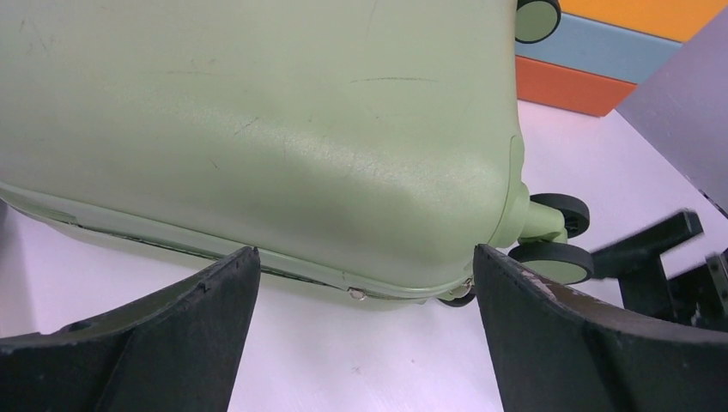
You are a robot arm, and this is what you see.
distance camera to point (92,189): 9 inches.
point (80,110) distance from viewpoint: 8 inches.
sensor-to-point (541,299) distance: 4 inches.
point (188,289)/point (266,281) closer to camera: Point (188,289).
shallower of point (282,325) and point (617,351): Point (617,351).
